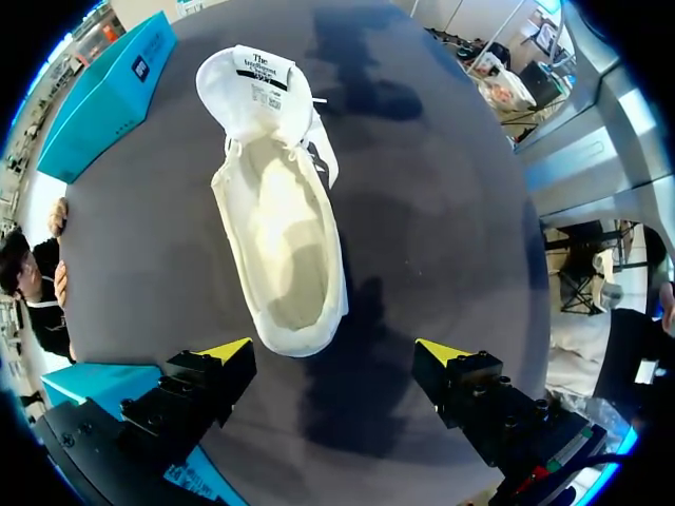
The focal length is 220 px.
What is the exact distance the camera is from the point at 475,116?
27.3cm

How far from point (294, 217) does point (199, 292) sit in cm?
14.1

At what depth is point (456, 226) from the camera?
0.824 feet

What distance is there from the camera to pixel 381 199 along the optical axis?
0.245 metres

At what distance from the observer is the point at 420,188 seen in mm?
251

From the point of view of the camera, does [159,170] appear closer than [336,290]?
No

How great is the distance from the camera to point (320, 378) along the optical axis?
225mm

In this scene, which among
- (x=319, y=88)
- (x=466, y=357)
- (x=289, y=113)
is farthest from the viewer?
(x=319, y=88)

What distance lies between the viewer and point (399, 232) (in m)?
0.244

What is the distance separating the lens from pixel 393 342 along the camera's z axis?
23.5 centimetres

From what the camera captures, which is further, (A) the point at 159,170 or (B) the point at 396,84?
(B) the point at 396,84

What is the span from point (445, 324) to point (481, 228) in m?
0.138

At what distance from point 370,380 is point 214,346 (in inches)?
7.32

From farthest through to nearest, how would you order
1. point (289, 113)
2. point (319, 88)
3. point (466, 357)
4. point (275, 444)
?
1. point (319, 88)
2. point (275, 444)
3. point (289, 113)
4. point (466, 357)

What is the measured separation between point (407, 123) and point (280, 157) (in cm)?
18.3

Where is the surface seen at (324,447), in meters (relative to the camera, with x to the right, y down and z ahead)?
(-0.015, 0.252, 0.217)

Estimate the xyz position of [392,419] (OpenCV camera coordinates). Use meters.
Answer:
(0.074, 0.208, 0.227)

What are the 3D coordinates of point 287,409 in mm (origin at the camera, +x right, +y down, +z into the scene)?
(-58, 182, 219)

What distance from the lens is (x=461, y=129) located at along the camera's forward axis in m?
0.267

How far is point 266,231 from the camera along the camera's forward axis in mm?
209

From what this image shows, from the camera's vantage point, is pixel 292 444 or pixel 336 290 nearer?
pixel 336 290

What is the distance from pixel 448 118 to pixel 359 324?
1.080 ft

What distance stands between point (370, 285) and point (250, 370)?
0.541ft
